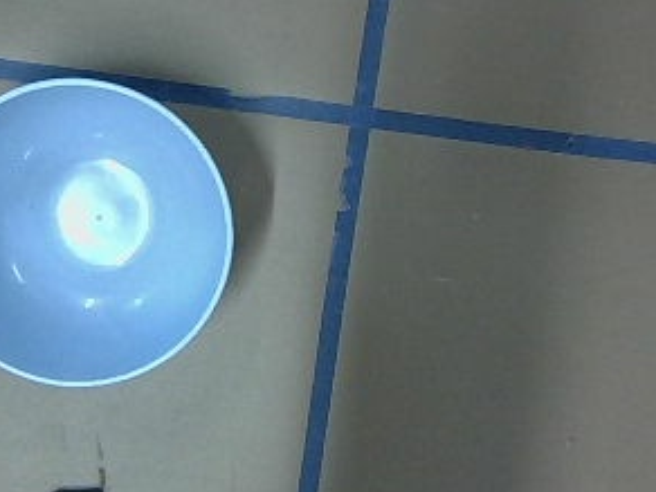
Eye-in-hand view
Input: What's the z-distance of pixel [421, 331] from the camera? (in centimetres)
Output: 52.1 cm.
Input: Find the distance between pixel [198, 281] and the camera. (in centimetres)
Output: 47.6 cm.
Input: Compute the depth of pixel [117, 369] in camera coordinates. (in centimetres)
Output: 47.1 cm.
